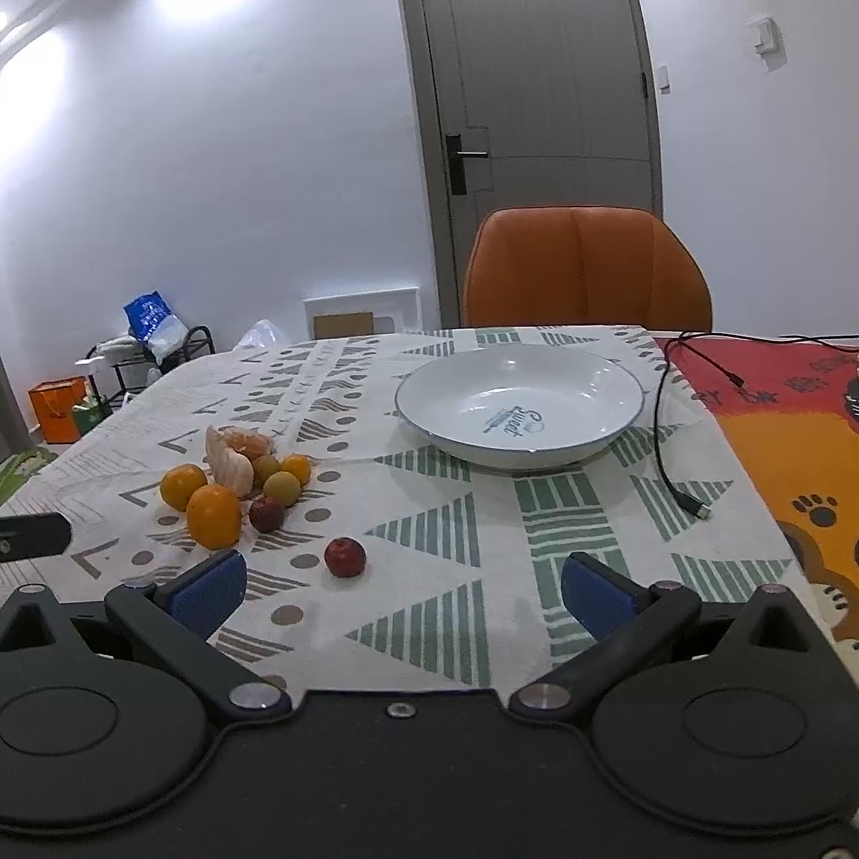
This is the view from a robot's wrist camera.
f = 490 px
Operator: Which way along the image's horizontal axis does the stray red fruit seen at column 345, row 557 need to go to meet the bowl seen at column 521, row 410? Reply with left or right.
Robot: right
Operator: Quick check: is the stray red fruit seen at column 345, row 557 too wide for fingers that open to 5 centimetres?
Robot: no
Operator: Vertically in the image, from the bowl seen at column 521, row 410 to the stray red fruit seen at column 345, row 557: up or down?
Robot: down
